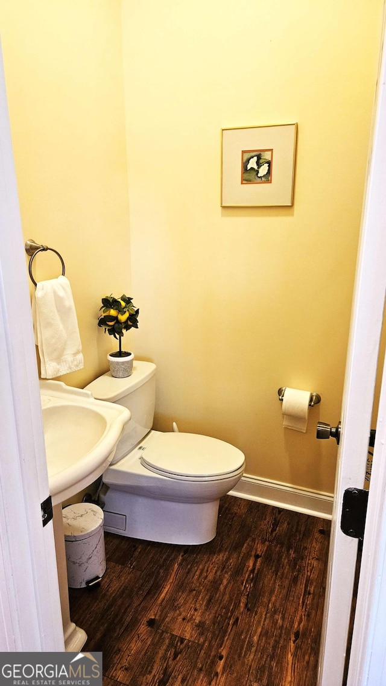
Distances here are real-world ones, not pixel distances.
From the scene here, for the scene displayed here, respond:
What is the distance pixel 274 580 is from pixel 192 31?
7.68 feet

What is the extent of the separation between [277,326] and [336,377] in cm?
35

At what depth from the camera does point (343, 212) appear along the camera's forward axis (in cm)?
190

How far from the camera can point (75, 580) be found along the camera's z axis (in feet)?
5.88

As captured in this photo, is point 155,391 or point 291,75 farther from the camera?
point 155,391

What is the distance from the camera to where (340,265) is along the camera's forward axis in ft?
6.41

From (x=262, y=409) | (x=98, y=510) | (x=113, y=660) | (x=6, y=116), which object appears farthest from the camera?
(x=262, y=409)

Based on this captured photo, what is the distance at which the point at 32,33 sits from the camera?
1560mm

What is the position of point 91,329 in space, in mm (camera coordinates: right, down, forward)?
(-465, -63, 2084)

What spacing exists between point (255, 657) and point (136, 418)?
1026 millimetres

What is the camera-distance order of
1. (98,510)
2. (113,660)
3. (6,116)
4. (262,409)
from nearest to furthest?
(6,116) < (113,660) < (98,510) < (262,409)

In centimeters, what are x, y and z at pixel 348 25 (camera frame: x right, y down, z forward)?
(59, -121, 173)

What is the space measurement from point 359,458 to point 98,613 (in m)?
1.44

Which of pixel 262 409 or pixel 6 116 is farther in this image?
pixel 262 409

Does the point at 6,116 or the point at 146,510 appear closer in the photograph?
the point at 6,116

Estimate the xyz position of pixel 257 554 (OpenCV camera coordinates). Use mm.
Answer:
(286, 932, 2014)

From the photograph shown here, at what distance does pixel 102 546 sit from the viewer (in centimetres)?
182

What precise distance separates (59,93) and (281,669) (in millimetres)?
2183

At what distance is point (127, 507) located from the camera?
2072 millimetres

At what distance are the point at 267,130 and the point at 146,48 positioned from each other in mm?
684

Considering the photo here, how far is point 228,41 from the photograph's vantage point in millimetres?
1918

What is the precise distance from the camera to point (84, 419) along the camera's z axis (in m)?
1.59

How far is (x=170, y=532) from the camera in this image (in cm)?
204
